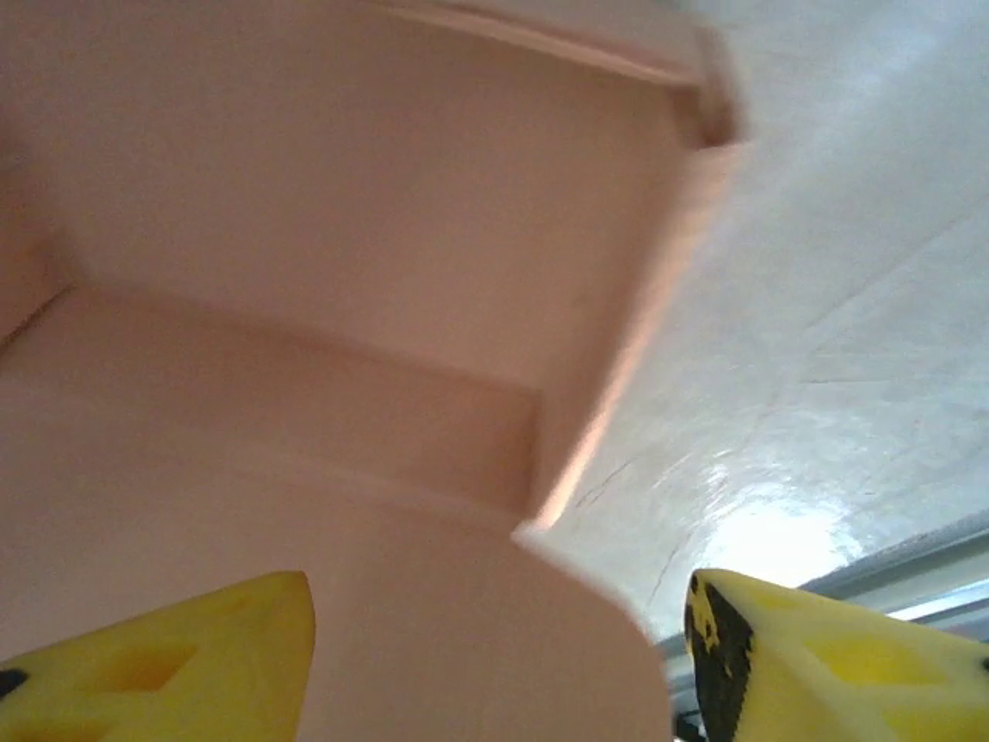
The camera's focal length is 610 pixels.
Would the gripper have to move left or right to meet the box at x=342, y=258?
left
What depth would a depth sensor at the camera report for the box?
0.151 metres
